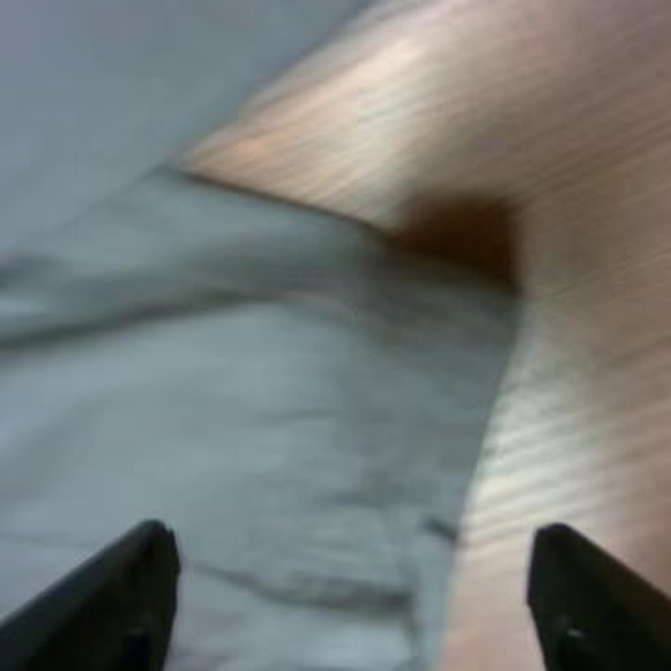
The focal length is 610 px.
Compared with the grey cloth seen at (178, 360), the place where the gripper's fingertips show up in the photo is lower.
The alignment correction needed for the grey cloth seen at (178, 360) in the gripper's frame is 2.8 inches left and 1.5 inches down.
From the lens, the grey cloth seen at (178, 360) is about 9.5 inches away.
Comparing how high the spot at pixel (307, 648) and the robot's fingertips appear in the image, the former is lower.
